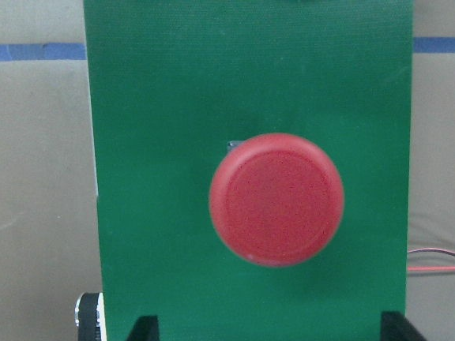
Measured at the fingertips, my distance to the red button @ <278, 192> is 6 cm.
